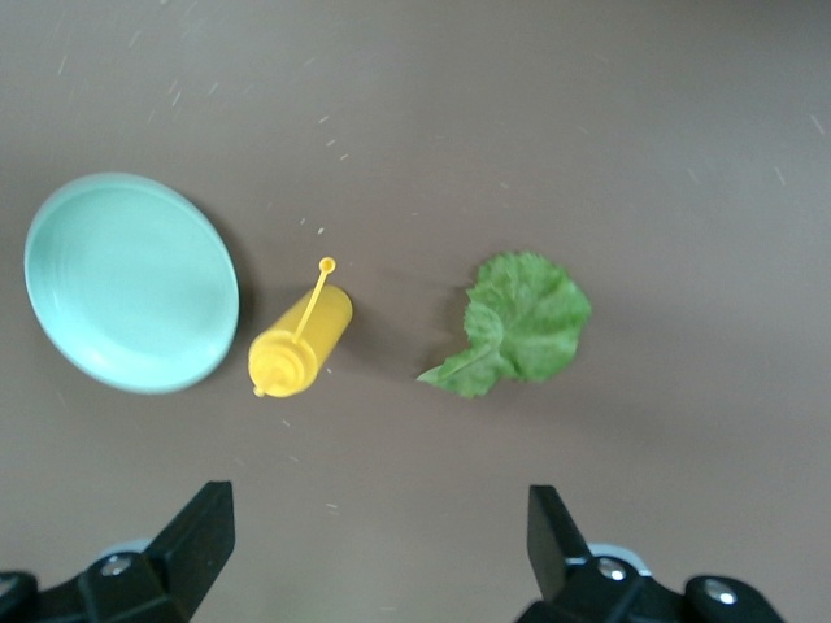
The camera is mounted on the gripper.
**Question:** Should a rope on the yellow squeeze bottle @ [287, 356] be pulled leftwards to centre it in the frame?
**Answer:** no

**Question:** Taking max over x of the image's centre point and the plate @ [131, 278], which would be picked, the object or the centre?
**Answer:** the centre

**Question:** Turn this picture through a full turn: is the yellow squeeze bottle @ [287, 356] then on the left or right of it?
**Answer:** left

